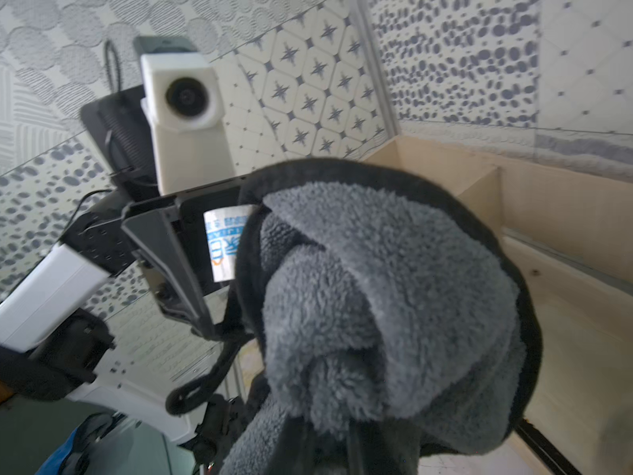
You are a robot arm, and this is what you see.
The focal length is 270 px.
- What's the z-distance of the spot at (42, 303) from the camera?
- 28.2 cm
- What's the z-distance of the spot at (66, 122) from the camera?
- 52.2 cm
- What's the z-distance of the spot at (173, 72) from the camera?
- 13.6 cm
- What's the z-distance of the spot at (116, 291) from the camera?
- 67.7 cm
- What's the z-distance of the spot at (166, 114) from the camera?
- 14.5 cm
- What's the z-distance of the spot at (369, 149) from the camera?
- 83.7 cm
